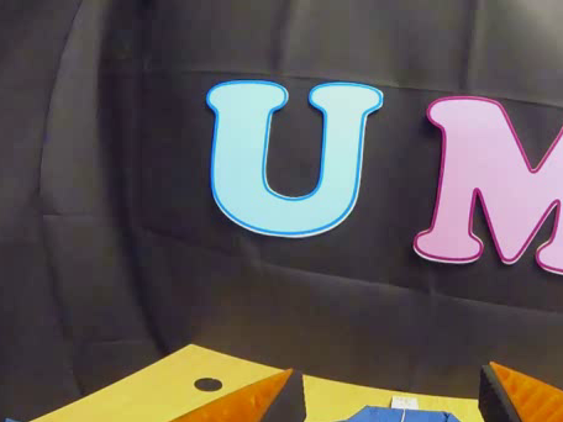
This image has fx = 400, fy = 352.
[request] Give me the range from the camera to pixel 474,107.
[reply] 0.567 meters
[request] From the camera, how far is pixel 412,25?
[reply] 0.608 meters
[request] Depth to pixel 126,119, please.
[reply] 0.897 meters
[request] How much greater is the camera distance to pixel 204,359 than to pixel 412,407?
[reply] 0.233 meters
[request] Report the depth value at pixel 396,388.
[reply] 0.706 meters
